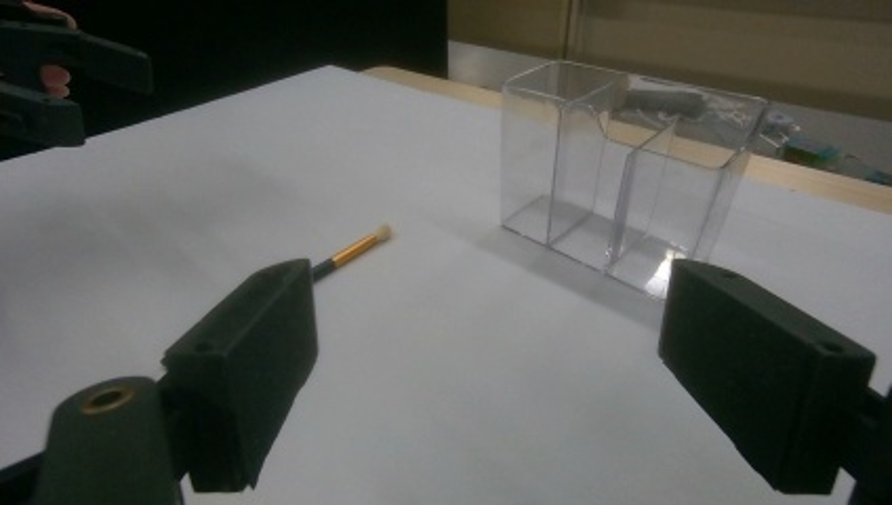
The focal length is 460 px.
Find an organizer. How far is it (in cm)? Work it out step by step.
Position in the image: (590, 205)
Edge pixels: (574, 256), (643, 75)
Span in the image = √((643 - 574)² + (256 - 75)²) = 194 px
Actual span ≈ 11.3 cm
Distance from the camera = focal length × actual span / span in the image = 460 × 11.3 / 194 = 26.8 cm
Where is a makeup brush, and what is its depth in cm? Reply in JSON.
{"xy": [369, 240], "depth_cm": 31.5}
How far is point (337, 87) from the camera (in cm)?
59.5
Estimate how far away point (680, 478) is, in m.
0.183
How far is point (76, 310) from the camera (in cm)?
28.1
